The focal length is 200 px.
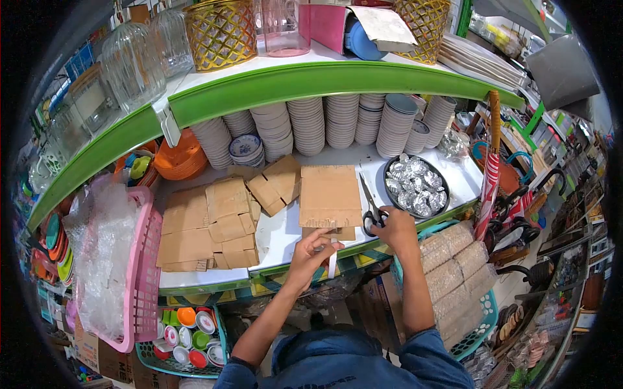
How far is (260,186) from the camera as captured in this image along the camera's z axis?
0.454m

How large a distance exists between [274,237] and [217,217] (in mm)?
144

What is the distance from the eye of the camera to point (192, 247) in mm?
384

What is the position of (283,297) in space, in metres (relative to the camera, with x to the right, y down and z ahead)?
(-0.059, 0.192, 0.326)

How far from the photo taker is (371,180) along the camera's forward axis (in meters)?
0.552

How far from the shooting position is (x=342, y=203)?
1.350ft

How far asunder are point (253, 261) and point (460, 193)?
0.649 meters

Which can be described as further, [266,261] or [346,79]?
[266,261]

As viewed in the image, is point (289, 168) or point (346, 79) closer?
point (346, 79)

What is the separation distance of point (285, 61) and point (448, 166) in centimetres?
67.8

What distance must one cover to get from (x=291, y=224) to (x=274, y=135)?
0.758 ft

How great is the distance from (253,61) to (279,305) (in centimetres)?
40.1

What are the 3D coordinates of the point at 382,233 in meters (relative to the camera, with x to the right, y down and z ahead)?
(0.139, 0.087, 0.397)

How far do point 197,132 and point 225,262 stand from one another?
326mm

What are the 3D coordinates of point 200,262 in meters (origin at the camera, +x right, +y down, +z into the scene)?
(-0.259, 0.157, 0.371)

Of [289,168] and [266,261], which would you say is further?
[289,168]

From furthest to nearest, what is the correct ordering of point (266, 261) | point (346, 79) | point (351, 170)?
point (351, 170), point (266, 261), point (346, 79)

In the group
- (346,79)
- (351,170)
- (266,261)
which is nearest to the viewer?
(346,79)

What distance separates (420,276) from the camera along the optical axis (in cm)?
32.3

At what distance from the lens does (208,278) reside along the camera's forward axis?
372 mm

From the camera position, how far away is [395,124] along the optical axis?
48.8 centimetres

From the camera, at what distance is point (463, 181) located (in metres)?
0.571

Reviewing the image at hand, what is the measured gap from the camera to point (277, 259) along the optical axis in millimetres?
424
